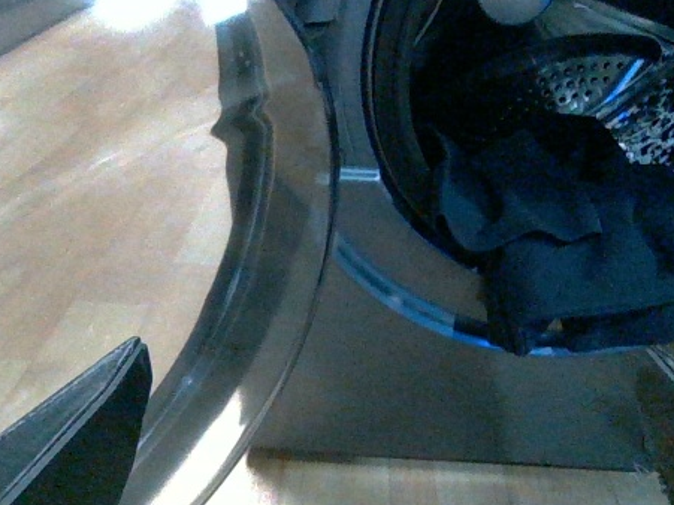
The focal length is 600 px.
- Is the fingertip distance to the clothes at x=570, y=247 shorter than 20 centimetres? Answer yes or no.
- no
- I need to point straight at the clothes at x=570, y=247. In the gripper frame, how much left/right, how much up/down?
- right: 18.7 centimetres, then down: 17.4 centimetres
